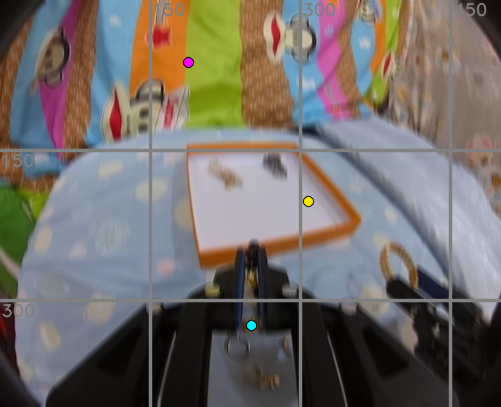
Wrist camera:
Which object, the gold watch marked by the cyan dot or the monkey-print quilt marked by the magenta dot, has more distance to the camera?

The monkey-print quilt sits farther back.

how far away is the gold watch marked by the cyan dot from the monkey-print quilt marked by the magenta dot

They're about 512 mm apart.

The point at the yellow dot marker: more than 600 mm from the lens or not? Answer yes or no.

No.

